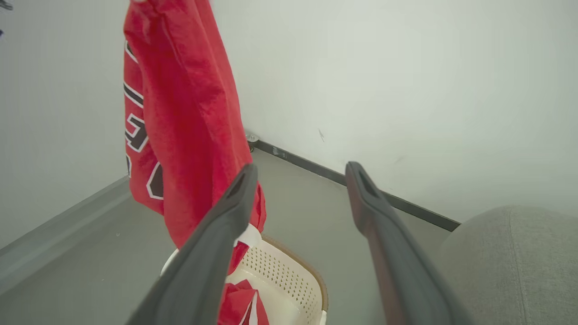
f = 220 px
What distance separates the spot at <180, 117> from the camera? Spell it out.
fifteen centimetres

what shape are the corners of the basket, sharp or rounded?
The basket's corners are rounded.

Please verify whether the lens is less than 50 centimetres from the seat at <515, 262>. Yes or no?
yes

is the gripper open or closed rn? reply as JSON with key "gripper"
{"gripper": "open"}

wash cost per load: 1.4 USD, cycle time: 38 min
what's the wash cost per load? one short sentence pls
The wash cost is 1.4 USD per load.

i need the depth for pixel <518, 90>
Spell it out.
forty-six centimetres

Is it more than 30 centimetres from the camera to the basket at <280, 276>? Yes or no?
yes

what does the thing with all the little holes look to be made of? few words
light-coloured plastic

